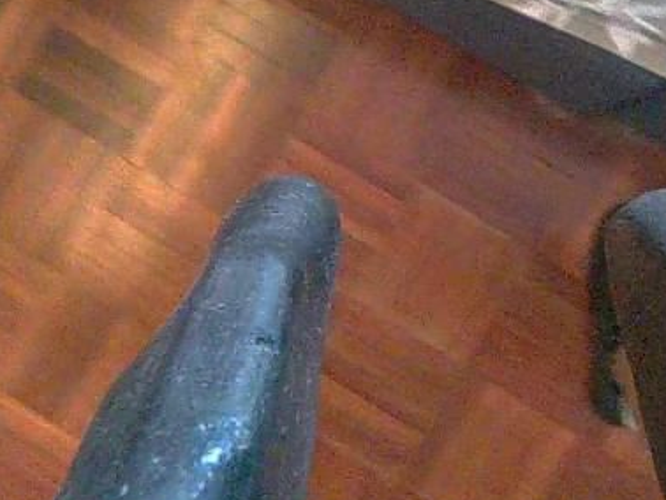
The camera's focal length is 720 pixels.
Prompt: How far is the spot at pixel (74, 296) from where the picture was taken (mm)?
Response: 742mm.

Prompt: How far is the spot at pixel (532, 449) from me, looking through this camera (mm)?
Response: 698mm.

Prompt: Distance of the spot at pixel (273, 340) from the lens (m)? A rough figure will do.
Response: 0.07m.

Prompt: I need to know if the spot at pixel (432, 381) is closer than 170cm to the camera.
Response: Yes.

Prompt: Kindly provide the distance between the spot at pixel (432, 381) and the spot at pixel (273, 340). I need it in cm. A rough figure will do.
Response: 66cm.

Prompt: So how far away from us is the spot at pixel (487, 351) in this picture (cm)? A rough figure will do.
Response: 69cm.

